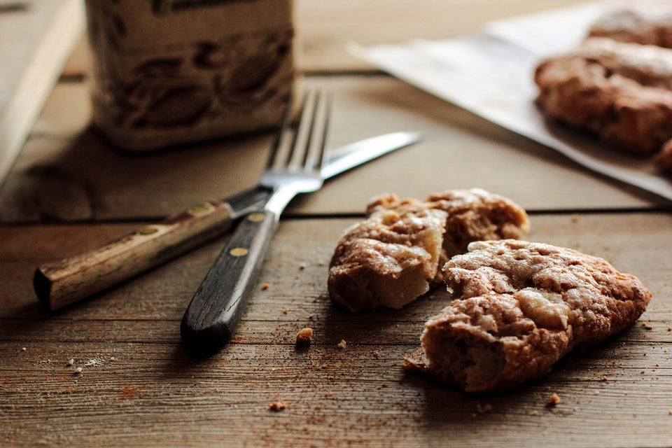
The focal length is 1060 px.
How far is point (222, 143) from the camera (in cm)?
61.1
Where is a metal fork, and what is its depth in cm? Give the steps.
Pixel: (258, 229)
Edge pixels: (193, 353), (330, 94)
Span in the image = sqrt((330 - 193)**2 + (353 - 94)**2) = 293 px
Actual span ~ 13.0 cm
Depth = focal length * actual span / span in the image = 1060 * 13.0 / 293 = 47.0 cm
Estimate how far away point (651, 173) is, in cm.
56.3
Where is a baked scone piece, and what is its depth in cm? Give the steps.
Pixel: (522, 313)
Edge pixels: (407, 357), (635, 277)
Span in the image = sqrt((635 - 407)**2 + (357 - 277)**2) = 242 px
Actual span ~ 9.5 cm
Depth = focal length * actual span / span in the image = 1060 * 9.5 / 242 = 41.6 cm
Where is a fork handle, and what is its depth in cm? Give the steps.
Pixel: (227, 286)
Edge pixels: (192, 353), (268, 211)
Span in the image = sqrt((268 - 192)**2 + (353 - 211)**2) = 161 px
Actual span ~ 6.7 cm
Depth = focal length * actual span / span in the image = 1060 * 6.7 / 161 = 44.1 cm
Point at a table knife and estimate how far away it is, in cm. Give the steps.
Pixel: (178, 233)
Edge pixels: (38, 295), (416, 132)
Span in the image = sqrt((416 - 38)**2 + (295 - 132)**2) = 412 px
Actual span ~ 18.6 cm
Depth = focal length * actual span / span in the image = 1060 * 18.6 / 412 = 47.9 cm
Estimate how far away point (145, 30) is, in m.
0.551
